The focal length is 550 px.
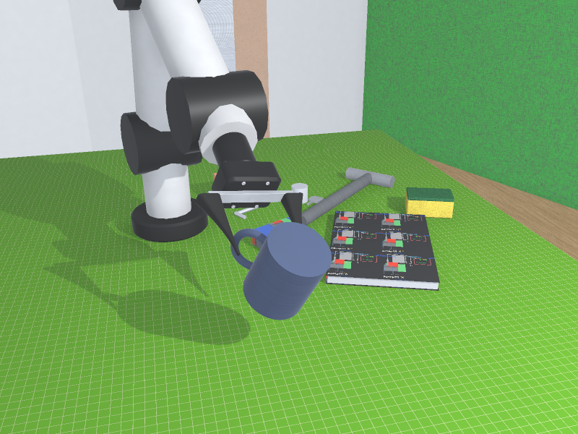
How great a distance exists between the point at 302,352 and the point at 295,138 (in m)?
0.974

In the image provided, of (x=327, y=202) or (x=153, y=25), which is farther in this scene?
(x=327, y=202)

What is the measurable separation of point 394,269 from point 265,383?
309 mm

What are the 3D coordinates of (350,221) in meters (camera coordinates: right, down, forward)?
(0.115, 0.009, 1.027)

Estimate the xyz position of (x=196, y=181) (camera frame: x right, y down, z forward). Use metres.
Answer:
(-0.212, -0.081, 1.271)

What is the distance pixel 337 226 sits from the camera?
3.315 ft

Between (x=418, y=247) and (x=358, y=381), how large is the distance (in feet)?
1.125

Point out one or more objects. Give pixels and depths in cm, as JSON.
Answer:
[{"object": "hammer", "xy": [347, 192], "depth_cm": 114.8}, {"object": "book", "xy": [382, 251], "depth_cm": 91.8}, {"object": "mug", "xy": [283, 268], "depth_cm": 59.3}, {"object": "sponge", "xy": [429, 202], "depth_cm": 106.3}]

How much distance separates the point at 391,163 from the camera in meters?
1.381

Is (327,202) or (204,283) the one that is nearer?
(204,283)

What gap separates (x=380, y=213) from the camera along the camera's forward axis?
106.2 cm

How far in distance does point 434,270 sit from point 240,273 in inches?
12.00

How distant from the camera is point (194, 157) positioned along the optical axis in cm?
97.5

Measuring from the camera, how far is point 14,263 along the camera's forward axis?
923 mm

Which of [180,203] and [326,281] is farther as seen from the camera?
[180,203]

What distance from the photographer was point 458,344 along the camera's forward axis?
713mm

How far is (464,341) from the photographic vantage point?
71.9 cm

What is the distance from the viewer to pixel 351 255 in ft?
2.970
